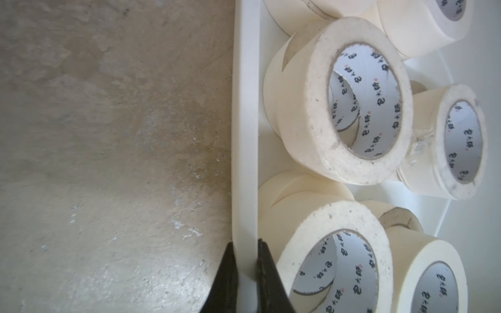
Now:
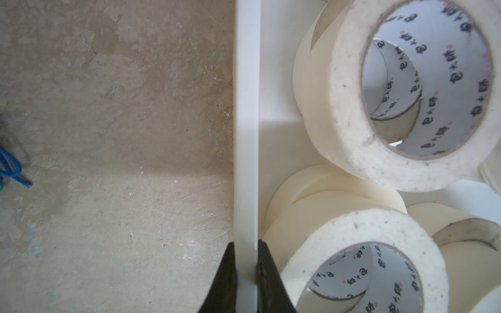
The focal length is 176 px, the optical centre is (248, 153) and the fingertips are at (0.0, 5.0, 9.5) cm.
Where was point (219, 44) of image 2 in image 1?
[207, 109]
